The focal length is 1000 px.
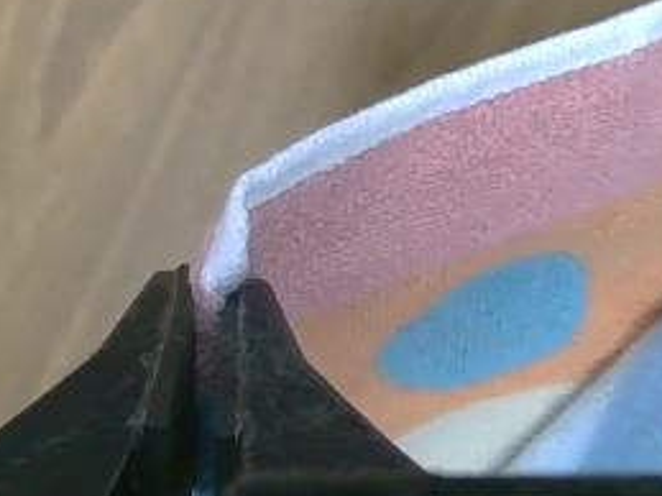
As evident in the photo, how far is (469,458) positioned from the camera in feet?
0.81

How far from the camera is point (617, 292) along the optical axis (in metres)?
0.23

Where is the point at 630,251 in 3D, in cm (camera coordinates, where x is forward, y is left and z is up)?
(22.5, -6.5, -0.1)

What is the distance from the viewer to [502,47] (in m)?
0.23

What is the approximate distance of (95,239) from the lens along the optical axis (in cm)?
25.6

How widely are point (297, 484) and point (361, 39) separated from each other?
0.21 metres

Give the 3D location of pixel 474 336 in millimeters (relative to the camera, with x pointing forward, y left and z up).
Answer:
(230, -32, -20)

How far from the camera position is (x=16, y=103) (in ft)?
0.82

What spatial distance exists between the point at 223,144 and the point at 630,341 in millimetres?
106

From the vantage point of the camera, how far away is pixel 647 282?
230mm

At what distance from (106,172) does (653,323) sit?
136 mm

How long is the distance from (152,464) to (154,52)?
0.17 m

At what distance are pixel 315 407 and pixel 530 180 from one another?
5.02 inches

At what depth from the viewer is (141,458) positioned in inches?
3.22

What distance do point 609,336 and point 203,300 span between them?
133 millimetres

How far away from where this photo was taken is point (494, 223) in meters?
0.21

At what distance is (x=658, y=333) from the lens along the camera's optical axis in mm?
234

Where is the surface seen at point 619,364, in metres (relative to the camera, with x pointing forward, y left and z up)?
(0.237, -0.066, -0.026)
